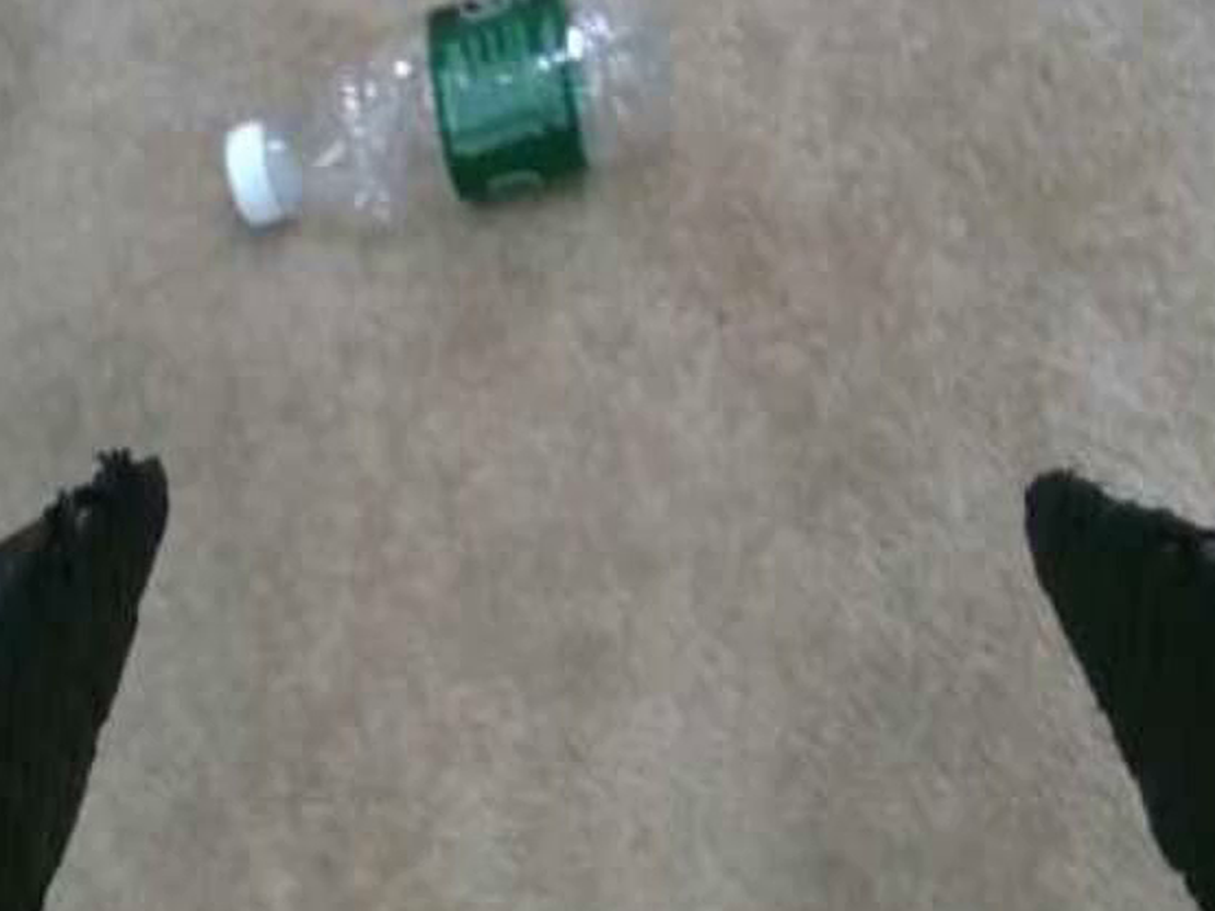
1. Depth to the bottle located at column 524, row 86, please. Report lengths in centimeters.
40.2 centimeters.
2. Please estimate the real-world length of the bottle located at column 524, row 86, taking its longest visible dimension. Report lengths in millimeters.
188 millimeters.
